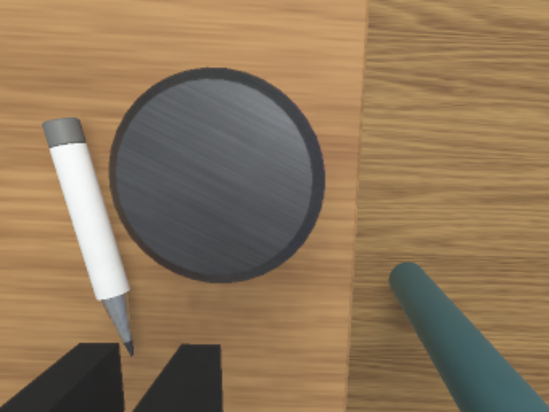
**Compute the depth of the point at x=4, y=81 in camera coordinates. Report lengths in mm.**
263 mm

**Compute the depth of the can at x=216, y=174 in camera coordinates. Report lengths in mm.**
134 mm

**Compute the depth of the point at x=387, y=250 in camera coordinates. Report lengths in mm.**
1031 mm

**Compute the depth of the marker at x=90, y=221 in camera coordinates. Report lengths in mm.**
250 mm

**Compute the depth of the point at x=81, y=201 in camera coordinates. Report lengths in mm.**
249 mm

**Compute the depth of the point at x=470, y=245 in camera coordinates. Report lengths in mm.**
1009 mm

